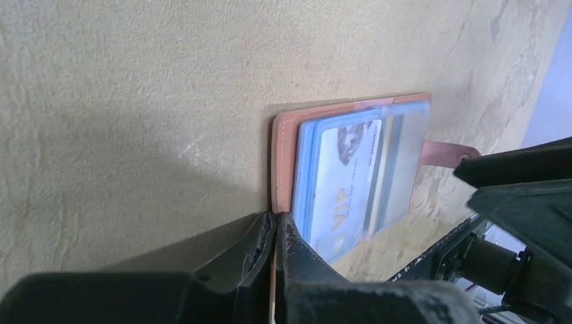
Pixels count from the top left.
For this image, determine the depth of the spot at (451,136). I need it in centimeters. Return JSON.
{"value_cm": 29.8}

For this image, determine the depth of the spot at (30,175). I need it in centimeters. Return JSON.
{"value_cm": 8.5}

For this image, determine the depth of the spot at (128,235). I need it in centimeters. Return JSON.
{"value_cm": 10.8}

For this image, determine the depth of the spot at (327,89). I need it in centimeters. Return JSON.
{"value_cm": 15.6}

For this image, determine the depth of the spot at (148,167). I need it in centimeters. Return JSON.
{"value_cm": 10.6}

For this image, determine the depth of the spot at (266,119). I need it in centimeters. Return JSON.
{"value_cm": 13.5}

